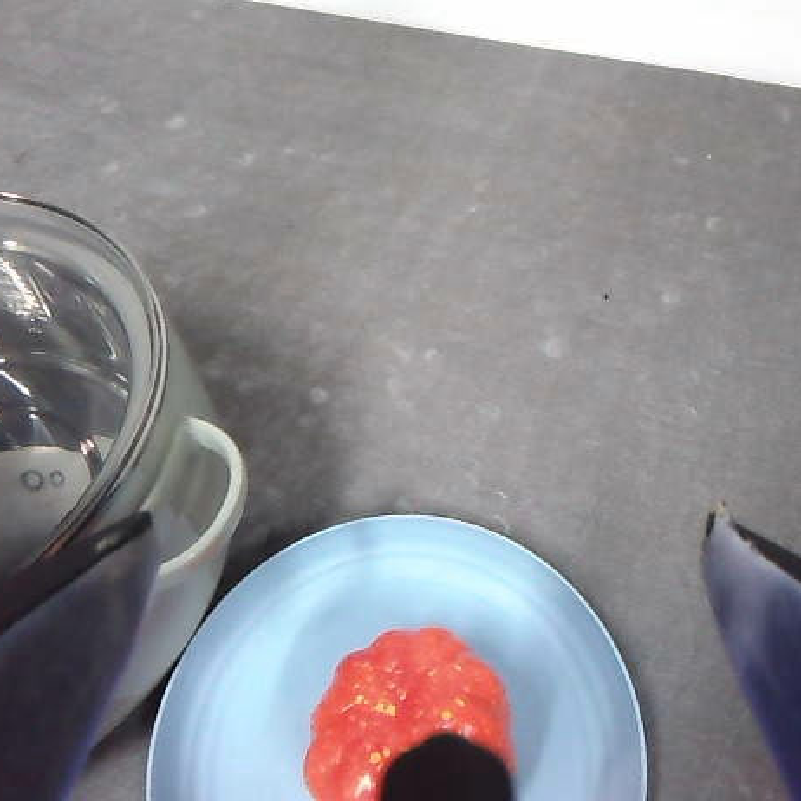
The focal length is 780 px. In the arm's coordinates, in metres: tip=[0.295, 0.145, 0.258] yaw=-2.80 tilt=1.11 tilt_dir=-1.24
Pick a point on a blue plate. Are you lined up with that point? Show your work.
Blue plate: pixel (252, 678)
Where the gripper would land if it went straight down: below the image
Gap right in the image ≈ -0.075 m
Gap up in the image ≈ 0.067 m
Image right, in the arm's axes = (cos(yaw), sin(yaw)) = (cos(-2.80), sin(-2.80)) = (-0.942, -0.335)
Image up, in the arm's axes = (-sin(yaw), cos(yaw)) = (0.335, -0.942)
Move = gap right × image right + gap up × image up = -0.075 × (-0.942, -0.335) + 0.067 × (0.335, -0.942) = (0.093, -0.038) m
Goal = tip + move = (0.295, 0.145) + (0.093, -0.038) = (0.388, 0.107) m
Distance to move = √(0.093² + (-0.038)²) = 0.100 m
Lined up (within 0.02 m)? 0.100 ≥ 0.02, so no
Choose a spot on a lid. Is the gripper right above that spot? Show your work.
Lid: pixel (16, 377)
Where the gripper would land if it went straight down: below the image
Gap right in the image ≈ -0.208 m
Gap up in the image ≈ 0.200 m
Image right, in the arm's axes = (cos(yaw), sin(yaw)) = (cos(-2.80), sin(-2.80)) = (-0.942, -0.335)
Image up, in the arm's axes = (-sin(yaw), cos(yaw)) = (0.335, -0.942)
Move = gap right × image right + gap up × image up = -0.208 × (-0.942, -0.335) + 0.200 × (0.335, -0.942) = (0.263, -0.119) m
Goal = tip + move = (0.295, 0.145) + (0.263, -0.119) = (0.558, 0.026) m
Distance to move = √(0.263² + (-0.119)²) = 0.289 m
Lined up (within 0.02 m)? 0.289 ≥ 0.02, so no
